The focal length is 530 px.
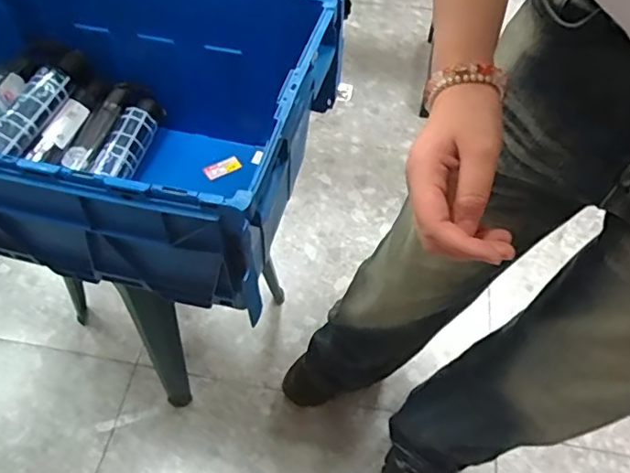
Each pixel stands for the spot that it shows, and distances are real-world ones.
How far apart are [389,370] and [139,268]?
2.056ft

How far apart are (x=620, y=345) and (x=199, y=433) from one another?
2.688 feet

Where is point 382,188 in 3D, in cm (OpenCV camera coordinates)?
(19.0, -13.8, 151.2)

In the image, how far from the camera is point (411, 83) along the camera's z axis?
1.83m

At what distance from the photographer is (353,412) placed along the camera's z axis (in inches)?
44.76

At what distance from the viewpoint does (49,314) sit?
1.20 m

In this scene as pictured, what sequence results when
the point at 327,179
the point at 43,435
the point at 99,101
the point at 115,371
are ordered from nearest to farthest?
the point at 99,101
the point at 43,435
the point at 115,371
the point at 327,179

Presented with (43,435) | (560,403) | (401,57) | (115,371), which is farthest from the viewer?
(401,57)

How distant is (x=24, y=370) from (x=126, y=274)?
678mm

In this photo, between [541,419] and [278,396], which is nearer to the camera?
[541,419]

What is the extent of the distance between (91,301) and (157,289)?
64.9 cm

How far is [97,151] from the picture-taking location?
0.85 meters

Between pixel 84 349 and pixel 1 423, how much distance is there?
0.21 m

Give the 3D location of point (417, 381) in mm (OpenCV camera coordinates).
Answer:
(223, 318, 1179)

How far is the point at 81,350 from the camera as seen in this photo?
3.804ft

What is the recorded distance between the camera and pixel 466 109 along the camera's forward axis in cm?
34.8

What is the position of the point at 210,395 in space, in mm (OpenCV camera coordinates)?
(-228, 346, 1138)

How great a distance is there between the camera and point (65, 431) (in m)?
1.05

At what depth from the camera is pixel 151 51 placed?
0.88 m

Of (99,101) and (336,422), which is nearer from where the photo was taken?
(99,101)

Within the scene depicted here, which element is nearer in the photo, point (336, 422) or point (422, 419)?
point (422, 419)

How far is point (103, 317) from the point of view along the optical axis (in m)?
1.20
